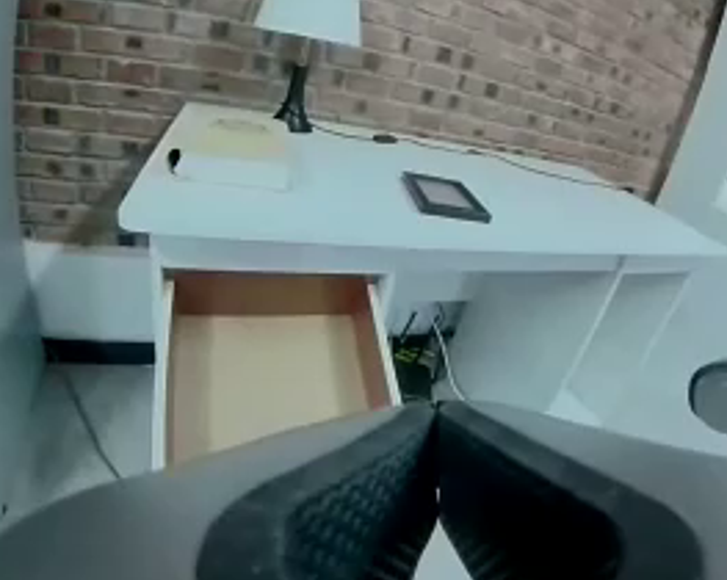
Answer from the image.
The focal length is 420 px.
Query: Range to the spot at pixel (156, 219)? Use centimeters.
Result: 41.6
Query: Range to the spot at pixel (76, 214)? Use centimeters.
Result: 93.0
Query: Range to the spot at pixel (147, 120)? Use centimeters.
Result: 85.7
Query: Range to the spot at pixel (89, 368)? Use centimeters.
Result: 110.0
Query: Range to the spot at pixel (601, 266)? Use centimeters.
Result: 75.1
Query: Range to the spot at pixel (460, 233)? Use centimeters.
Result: 55.3
